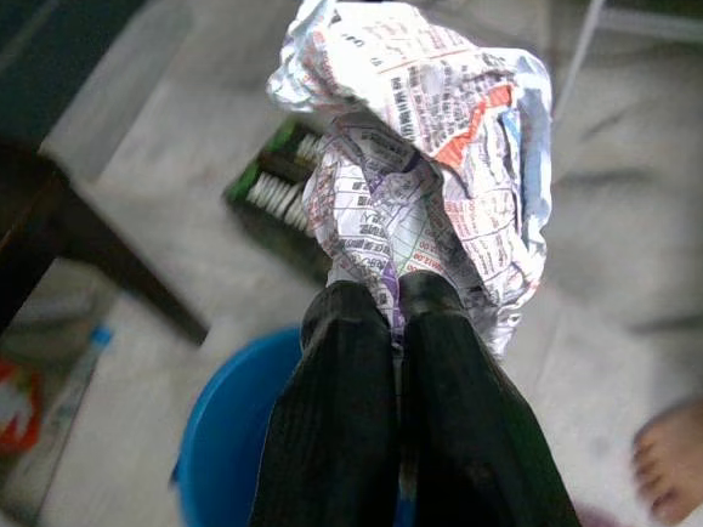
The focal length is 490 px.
<question>the depth at the spot at (x=544, y=27), in cm? Reply in plain English.</question>
<answer>Around 96.7 cm.</answer>
<question>Which is closer: the spot at (x=9, y=71), the spot at (x=344, y=44)? Reply in plain English.</question>
<answer>That would be the spot at (x=344, y=44).</answer>
<question>For this image, determine the depth of the spot at (x=661, y=148). Give it in cm. Reply in plain English.</question>
<answer>It's roughly 86.4 cm from the lens.</answer>
<question>Which is farther out, the spot at (x=386, y=369) or the spot at (x=402, y=162)? Reply in plain English.</question>
<answer>It's the spot at (x=402, y=162).</answer>
